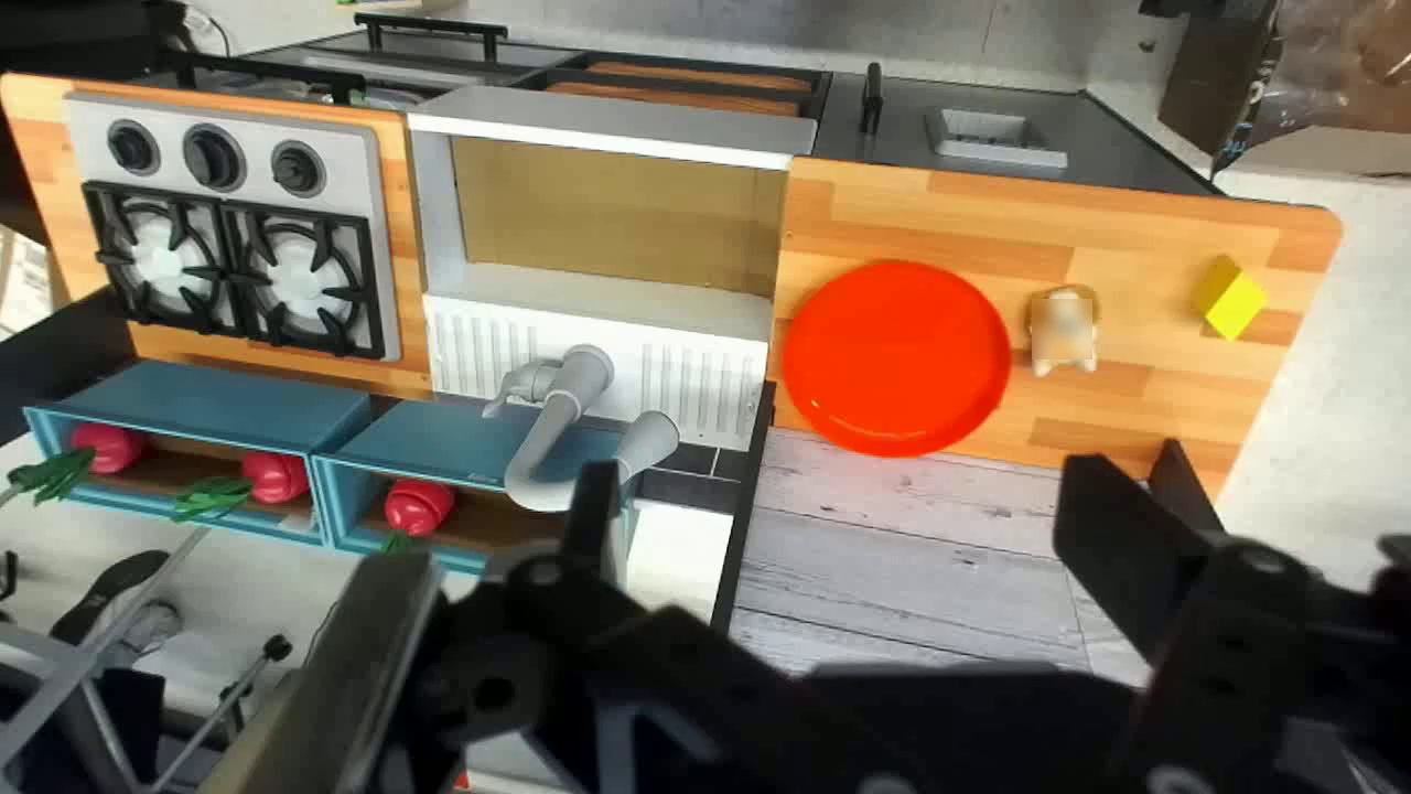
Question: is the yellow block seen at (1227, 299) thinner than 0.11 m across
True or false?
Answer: true

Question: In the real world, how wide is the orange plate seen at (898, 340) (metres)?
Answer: About 0.185 m across.

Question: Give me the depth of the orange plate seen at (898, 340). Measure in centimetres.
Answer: 68.2 cm or so.

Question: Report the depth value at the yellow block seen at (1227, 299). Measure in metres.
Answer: Somewhere near 0.581 m.

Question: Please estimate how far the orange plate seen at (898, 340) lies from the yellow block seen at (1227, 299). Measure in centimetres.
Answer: I'd say 23.6 cm.

